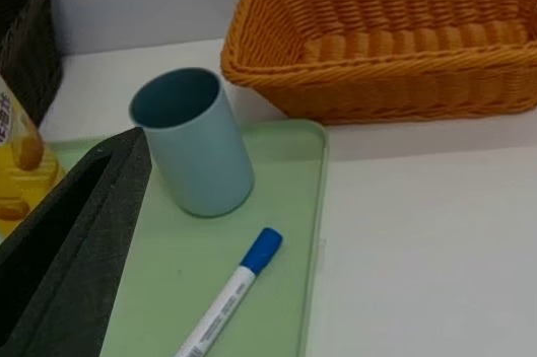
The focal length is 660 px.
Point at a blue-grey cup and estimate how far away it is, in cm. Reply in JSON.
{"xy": [163, 99], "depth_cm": 50.1}
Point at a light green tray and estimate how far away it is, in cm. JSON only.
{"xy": [187, 250], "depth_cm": 50.9}
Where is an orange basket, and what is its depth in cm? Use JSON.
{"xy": [425, 28], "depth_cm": 65.4}
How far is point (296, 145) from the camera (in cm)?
57.1
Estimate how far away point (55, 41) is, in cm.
70.4
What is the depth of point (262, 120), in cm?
60.3
